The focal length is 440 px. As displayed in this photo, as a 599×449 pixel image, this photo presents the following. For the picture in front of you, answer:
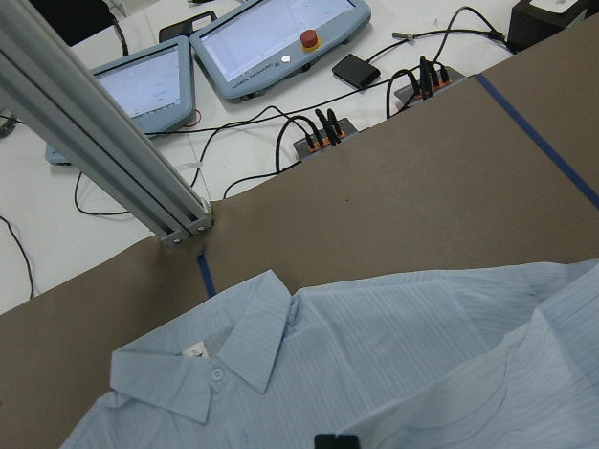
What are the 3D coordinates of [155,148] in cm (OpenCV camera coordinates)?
(-14.1, -7.4, 43.3)

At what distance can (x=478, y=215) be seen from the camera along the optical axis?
18.12 inches

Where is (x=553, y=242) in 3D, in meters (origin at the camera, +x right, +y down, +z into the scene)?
(0.245, 0.018, 0.427)

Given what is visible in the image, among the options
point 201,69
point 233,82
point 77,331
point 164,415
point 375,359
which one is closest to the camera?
point 375,359

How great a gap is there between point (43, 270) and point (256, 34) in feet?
1.80

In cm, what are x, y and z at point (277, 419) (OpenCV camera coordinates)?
(-2.0, 18.4, 41.8)

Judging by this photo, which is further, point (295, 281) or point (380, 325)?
point (295, 281)

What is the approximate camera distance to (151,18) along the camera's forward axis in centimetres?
100.0

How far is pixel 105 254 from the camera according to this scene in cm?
70.8

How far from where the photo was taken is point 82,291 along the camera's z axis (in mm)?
549

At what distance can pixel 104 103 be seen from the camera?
1.214 feet

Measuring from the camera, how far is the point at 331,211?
510 mm

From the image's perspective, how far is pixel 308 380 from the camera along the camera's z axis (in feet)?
1.41

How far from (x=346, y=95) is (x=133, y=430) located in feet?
1.84

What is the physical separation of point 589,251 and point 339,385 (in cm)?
26.7

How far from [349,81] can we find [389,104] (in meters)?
0.09

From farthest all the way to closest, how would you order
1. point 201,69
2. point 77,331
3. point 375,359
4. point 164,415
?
1. point 201,69
2. point 77,331
3. point 164,415
4. point 375,359

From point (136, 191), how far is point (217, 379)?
208 mm

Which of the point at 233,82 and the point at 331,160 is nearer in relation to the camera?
the point at 331,160

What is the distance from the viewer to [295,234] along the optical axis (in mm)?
508

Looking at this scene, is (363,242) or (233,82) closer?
(363,242)

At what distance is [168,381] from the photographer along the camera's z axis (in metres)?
0.46

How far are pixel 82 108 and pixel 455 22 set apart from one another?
2.059ft
